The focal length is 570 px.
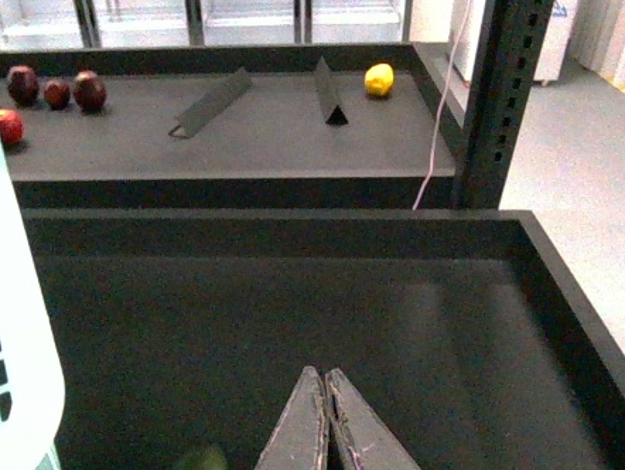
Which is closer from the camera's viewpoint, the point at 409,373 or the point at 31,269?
the point at 31,269

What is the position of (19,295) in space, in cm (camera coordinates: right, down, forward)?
(-11.2, 2.3, 20.7)

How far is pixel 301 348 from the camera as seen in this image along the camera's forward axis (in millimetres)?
674

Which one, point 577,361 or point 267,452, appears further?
point 577,361

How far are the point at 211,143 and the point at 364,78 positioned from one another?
52.6 cm

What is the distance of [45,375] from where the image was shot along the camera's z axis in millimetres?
188

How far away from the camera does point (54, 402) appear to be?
0.183 metres

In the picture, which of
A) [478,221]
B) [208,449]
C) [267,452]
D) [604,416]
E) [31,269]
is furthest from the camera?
[478,221]

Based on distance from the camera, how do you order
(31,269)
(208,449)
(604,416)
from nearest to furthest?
1. (31,269)
2. (208,449)
3. (604,416)

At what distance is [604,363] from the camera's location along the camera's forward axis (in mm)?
588

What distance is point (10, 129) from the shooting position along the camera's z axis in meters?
1.118

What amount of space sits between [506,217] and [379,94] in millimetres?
633

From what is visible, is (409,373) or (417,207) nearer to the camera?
(409,373)

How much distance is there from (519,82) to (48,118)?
3.316 feet

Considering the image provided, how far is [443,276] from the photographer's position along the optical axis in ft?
2.618

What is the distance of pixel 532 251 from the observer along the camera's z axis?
0.764 m

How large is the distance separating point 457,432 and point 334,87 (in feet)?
2.992

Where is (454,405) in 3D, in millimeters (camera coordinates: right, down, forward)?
(153, 185, 610)

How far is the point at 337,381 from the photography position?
3.58 inches

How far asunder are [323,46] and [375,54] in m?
0.139

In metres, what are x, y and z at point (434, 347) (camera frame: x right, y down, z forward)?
(0.147, 0.136, 0.684)

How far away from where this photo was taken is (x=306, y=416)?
3.21 inches

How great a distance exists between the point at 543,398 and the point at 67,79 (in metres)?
1.364
